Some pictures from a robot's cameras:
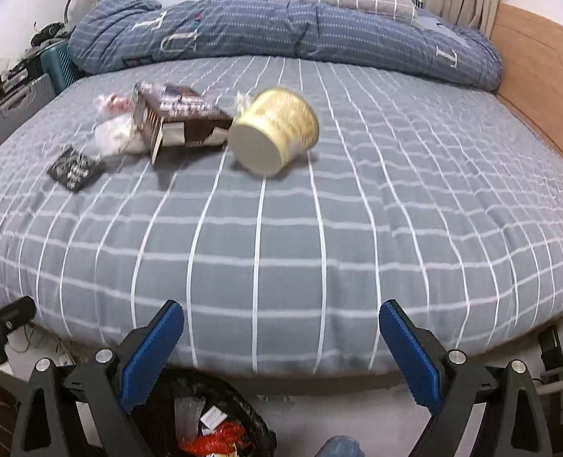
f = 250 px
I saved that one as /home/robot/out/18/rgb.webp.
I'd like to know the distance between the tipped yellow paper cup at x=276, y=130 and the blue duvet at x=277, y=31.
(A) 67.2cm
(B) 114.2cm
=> A
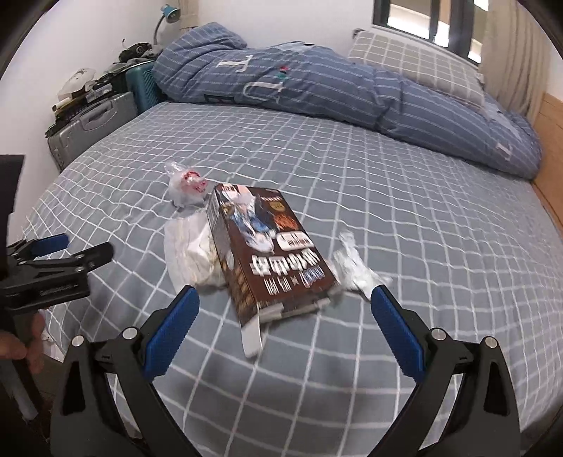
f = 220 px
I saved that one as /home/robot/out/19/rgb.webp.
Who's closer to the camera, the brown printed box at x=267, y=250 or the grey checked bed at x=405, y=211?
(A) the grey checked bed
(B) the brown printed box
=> B
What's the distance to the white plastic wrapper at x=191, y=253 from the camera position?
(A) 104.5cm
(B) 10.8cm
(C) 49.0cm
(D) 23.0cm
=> D
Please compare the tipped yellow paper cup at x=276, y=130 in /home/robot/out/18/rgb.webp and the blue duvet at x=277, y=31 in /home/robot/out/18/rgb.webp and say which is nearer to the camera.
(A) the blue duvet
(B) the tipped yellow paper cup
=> B
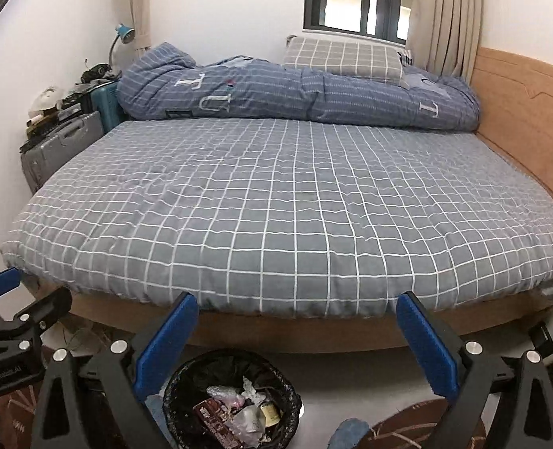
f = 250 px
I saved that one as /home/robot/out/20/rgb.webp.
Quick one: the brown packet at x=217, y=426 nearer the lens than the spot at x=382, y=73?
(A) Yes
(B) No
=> A
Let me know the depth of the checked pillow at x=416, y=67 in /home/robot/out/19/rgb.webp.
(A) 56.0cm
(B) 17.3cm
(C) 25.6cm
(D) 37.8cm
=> A
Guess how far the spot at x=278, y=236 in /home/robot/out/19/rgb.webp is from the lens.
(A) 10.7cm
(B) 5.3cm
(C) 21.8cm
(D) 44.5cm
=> C
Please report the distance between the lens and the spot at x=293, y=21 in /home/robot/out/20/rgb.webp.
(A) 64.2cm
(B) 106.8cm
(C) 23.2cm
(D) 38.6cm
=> B
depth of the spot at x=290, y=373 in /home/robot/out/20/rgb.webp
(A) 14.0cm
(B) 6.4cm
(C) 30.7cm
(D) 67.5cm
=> D
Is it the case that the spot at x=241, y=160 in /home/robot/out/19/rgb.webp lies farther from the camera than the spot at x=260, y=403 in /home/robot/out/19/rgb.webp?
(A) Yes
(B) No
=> A
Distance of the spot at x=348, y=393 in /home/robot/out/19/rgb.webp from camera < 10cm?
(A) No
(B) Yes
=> A
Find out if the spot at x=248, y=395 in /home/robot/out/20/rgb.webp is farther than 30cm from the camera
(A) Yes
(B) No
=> A
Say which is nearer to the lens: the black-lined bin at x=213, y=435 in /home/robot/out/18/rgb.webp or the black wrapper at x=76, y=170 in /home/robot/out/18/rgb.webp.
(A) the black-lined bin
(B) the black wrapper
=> B
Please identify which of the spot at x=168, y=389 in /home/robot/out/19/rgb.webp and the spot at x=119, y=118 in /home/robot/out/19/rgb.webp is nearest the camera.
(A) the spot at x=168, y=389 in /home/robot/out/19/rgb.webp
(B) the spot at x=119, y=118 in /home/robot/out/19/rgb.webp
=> A
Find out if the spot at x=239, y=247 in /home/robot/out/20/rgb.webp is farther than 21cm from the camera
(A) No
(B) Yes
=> B
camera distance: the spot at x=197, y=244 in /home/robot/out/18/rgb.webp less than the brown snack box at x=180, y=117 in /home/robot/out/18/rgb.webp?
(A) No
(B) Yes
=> B
